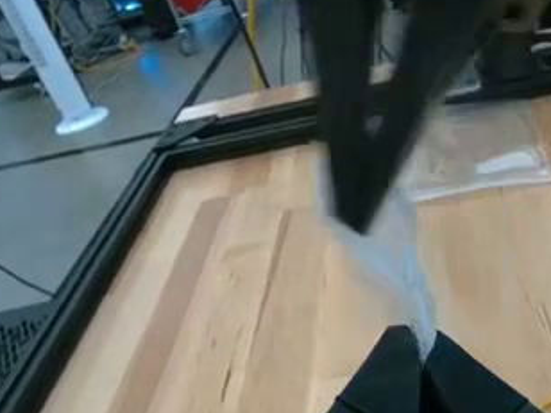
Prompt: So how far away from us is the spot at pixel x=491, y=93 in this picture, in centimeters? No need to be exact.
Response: 55 cm

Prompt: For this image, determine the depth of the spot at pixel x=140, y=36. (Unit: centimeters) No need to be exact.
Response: 444 cm

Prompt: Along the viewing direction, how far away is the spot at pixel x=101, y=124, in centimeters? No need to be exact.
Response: 335 cm

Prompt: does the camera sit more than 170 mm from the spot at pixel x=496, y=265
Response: Yes

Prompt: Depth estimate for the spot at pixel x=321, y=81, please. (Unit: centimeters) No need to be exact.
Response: 13 cm

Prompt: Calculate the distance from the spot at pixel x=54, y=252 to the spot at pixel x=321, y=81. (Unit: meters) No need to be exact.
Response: 2.26 m

